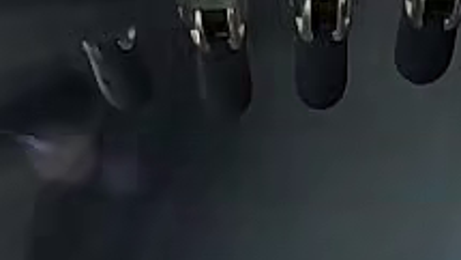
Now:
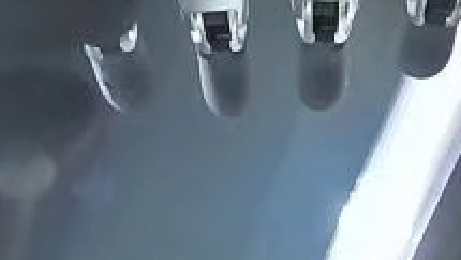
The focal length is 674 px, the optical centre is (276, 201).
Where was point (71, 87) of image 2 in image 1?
on the gripper
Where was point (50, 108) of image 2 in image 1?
on the gripper
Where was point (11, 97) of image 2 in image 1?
on the gripper
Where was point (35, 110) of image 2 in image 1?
on the gripper
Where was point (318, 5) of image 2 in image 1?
on the gripper
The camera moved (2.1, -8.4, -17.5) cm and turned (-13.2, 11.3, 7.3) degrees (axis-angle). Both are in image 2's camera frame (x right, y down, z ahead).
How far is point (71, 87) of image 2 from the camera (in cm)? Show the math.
In image 1: it moves with the camera, so can't triangulate
Depth by eye ≈ 7.1 cm
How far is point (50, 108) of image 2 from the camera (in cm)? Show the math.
In image 1: it moves with the camera, so can't triangulate
Depth by eye ≈ 6.7 cm
